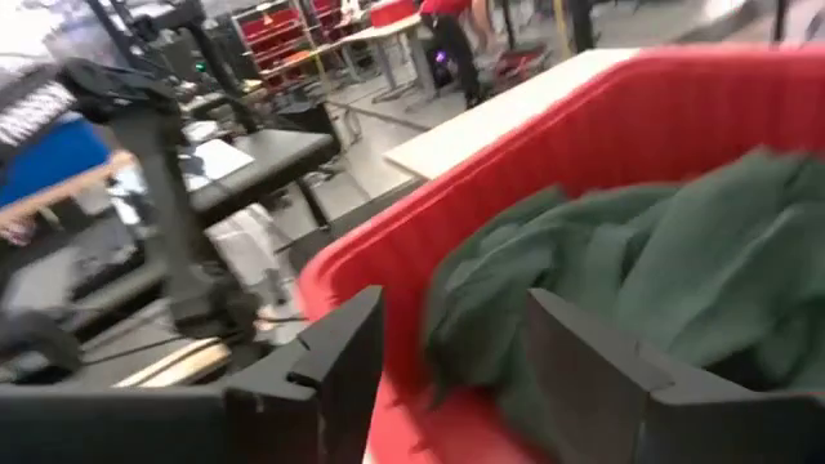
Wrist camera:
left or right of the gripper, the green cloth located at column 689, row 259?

Right.

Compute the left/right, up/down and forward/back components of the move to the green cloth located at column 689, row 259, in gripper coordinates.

Right 7.1 inches, down 2.5 inches, forward 6.7 inches.

